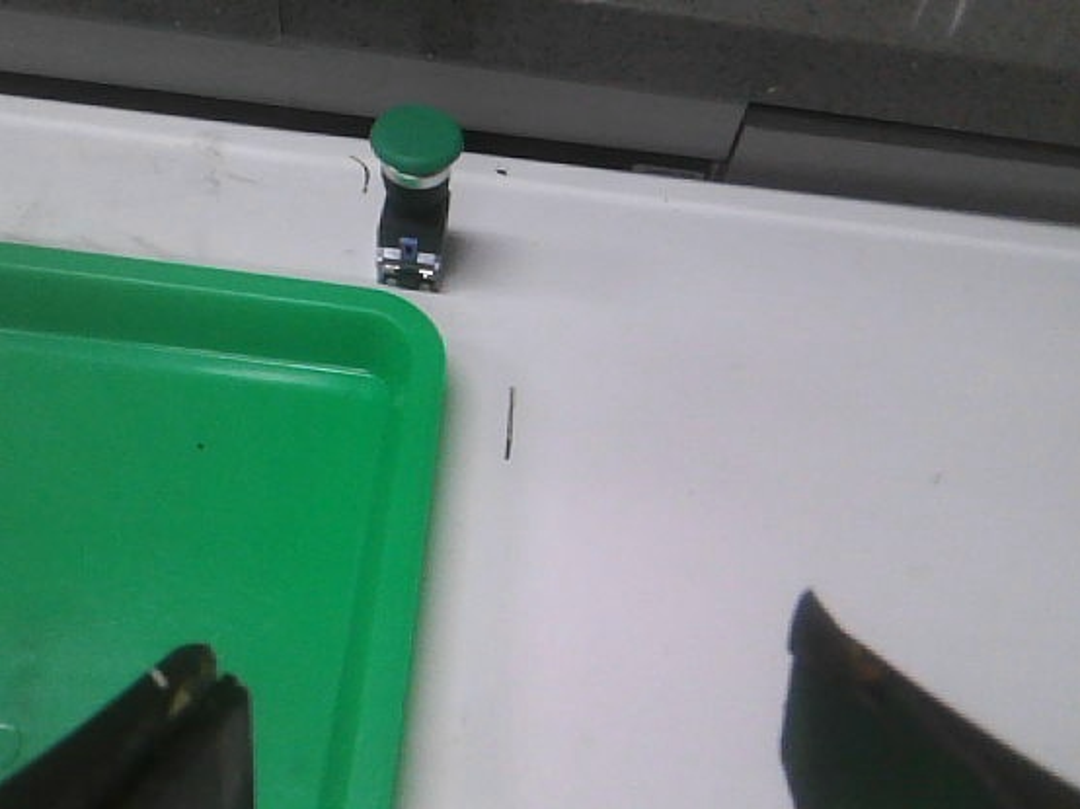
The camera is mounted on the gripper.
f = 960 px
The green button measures 0.036 meters across.
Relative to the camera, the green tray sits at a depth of 0.380 meters.
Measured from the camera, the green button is 0.392 meters away.
